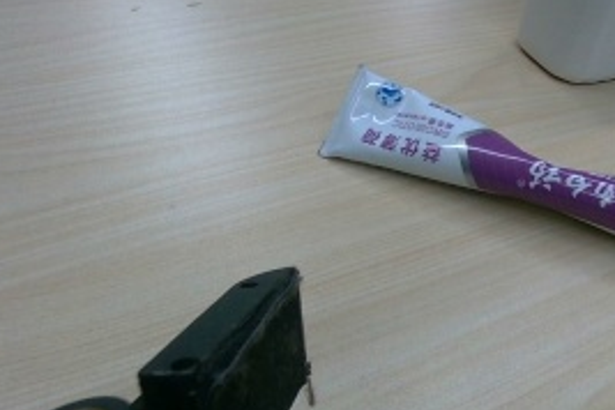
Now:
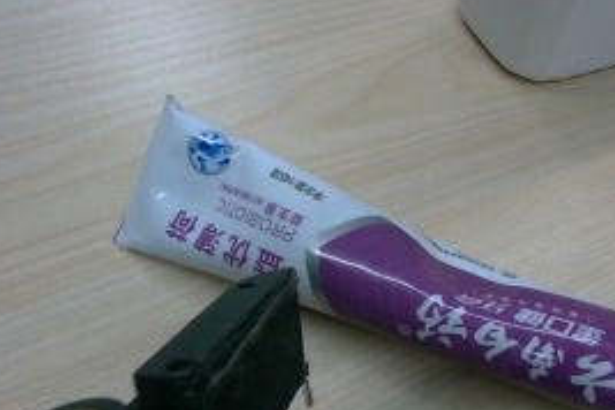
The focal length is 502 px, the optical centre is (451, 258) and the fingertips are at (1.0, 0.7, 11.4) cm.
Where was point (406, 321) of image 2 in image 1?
[522, 176]
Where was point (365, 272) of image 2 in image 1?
[494, 153]
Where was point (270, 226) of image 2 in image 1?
[432, 130]
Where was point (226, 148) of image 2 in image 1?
[400, 92]
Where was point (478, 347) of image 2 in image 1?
[568, 189]
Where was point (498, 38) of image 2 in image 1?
[548, 53]
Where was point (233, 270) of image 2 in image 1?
[407, 159]
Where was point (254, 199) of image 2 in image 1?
[420, 117]
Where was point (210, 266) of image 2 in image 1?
[389, 159]
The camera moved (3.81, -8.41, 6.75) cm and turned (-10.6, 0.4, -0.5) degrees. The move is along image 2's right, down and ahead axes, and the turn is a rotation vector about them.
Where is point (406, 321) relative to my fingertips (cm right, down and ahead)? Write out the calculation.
Match in image 1: (522, 176)
Lens distortion: small
Corrected for the turn = (522, 176) rotated by (10.6, -0.4, 0.5) degrees = (523, 77)
Shift in y = 77 - 321 = -244 px
Pixels from centre = 77 - 258 = -181 px
Depth = (focal length * move down - pixels from centre * move ahead) / shift = (502 * (-8.41) - (-181) * 6.75) / (-244) = (-4221.82 - (-1221.75)) / (-244) = -3000.07 / (-244) = 12.3 cm
Right of the camera = (x - centre x) * depth / focal length = (406 - 451) * 12.3 / 502 = -1.1 cm
Down from the camera = (y - centre y) * depth / focal length = (321 - 258) * 12.3 / 502 = 1.5 cm
Offset = (right, down, depth) - fingertips = (-1.1, 1.5, 12.3) - (1.0, 0.7, 11.4) = (-2.1, 0.8, 0.9) cm
Would closing now pinch that exact spot? maybe
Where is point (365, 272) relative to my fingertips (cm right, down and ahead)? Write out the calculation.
Match in image 1: (494, 153)
Lens distortion: small
Corrected for the turn = (494, 153) rotated by (10.6, -0.4, 0.5) degrees = (494, 51)
Shift in y = 51 - 272 = -221 px
Pixels from centre = 51 - 258 = -207 px
Depth = (focal length * move down - pixels from centre * move ahead) / shift = (502 * (-8.41) - (-207) * 6.75) / (-221) = (-4221.82 - (-1397.25)) / (-221) = -2824.57 / (-221) = 12.8 cm
Right of the camera = (x - centre x) * depth / focal length = (365 - 451) * 12.8 / 502 = -2.2 cm
Down from the camera = (y - centre y) * depth / focal length = (272 - 258) * 12.8 / 502 = 0.4 cm
Offset = (right, down, depth) - fingertips = (-2.2, 0.4, 12.8) - (1.0, 0.7, 11.4) = (-3.2, -0.3, 1.4) cm
Would closing now pinch that exact spot? maybe
